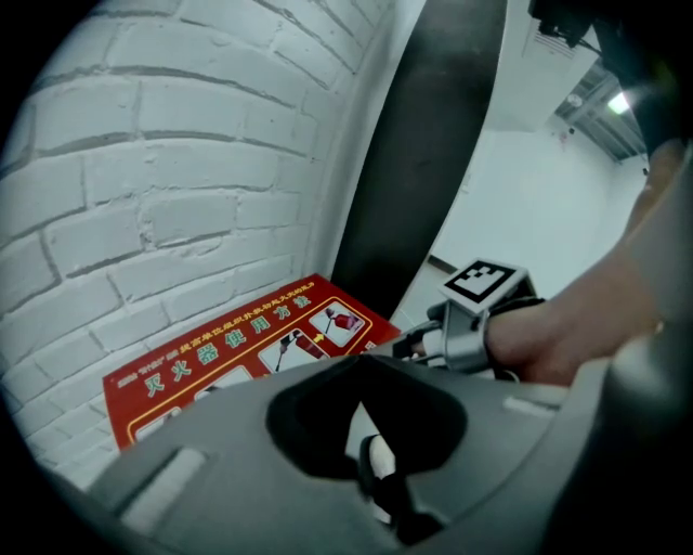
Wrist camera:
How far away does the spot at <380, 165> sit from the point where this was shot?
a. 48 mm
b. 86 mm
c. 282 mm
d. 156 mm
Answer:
c
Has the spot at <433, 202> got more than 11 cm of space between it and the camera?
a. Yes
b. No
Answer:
a
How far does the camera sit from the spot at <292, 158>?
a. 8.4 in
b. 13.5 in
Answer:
a
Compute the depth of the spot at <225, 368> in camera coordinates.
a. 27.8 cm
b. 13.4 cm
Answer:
b
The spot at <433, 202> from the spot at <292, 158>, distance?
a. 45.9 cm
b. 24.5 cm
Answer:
b
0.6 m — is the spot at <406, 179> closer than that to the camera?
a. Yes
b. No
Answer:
a
